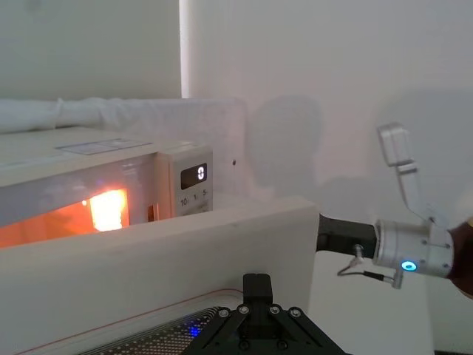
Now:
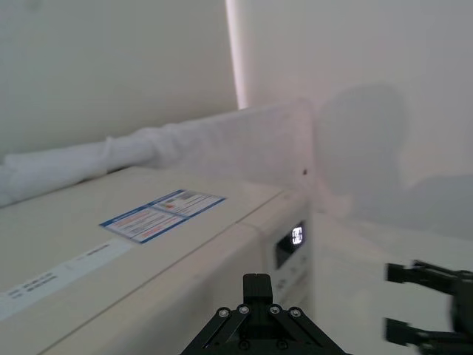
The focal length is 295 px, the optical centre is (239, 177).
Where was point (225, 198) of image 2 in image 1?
[152, 143]
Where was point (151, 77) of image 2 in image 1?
[102, 57]
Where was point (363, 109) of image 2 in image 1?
[287, 114]
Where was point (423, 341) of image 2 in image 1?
moved
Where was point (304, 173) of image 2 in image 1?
[234, 163]
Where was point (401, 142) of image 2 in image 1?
[315, 145]
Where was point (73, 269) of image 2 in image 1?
[38, 161]
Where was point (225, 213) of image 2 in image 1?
[150, 148]
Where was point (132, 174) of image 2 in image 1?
[79, 130]
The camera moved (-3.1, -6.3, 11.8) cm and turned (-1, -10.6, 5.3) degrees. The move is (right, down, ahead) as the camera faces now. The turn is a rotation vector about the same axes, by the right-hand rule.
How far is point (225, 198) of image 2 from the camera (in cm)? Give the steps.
In image 1: (152, 143)
Lens distortion: small
Corrected for the turn = (152, 143) rotated by (1, 10.6, -5.3) degrees = (206, 145)
Parallax in y = 145 − 198 = -53 px
Pixels from centre = 145 − 177 = -32 px
Depth = (focal length × move down − pixels from centre × move ahead) / parallax = (295 × (-6.3) − (-32) × 11.8) / (-53) = (-1858.5 − (-377.6)) / (-53) = -1480.9 / (-53) = 27.9 cm
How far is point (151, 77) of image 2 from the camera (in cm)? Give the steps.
In image 1: (102, 57)
Lens distortion: small
Corrected for the turn = (102, 57) rotated by (1, 10.6, -5.3) degrees = (153, 69)
Parallax in y = 69 − 77 = -8 px, too small to triangulate
Depth by eye ≈ 63.6 cm
